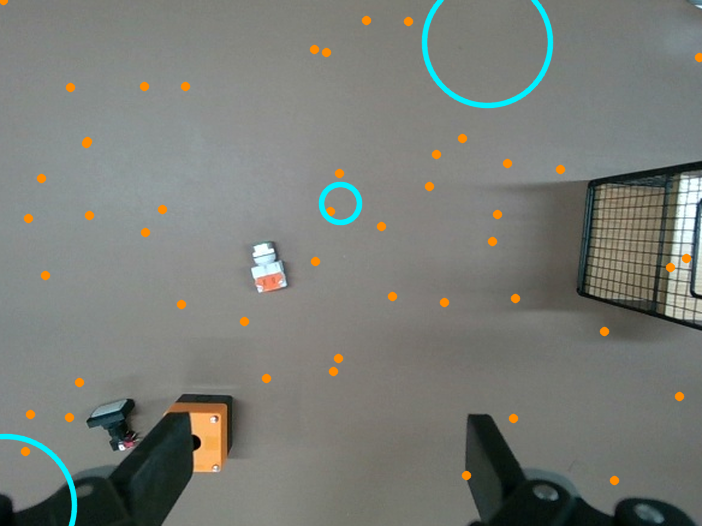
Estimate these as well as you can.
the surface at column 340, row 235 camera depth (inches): 25
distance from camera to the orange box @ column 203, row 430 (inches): 23
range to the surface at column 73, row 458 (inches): 25
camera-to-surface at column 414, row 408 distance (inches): 25
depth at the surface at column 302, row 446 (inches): 26
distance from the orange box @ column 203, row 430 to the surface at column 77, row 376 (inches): 8
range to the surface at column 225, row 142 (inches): 24
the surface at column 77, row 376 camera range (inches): 25
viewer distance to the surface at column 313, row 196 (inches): 24
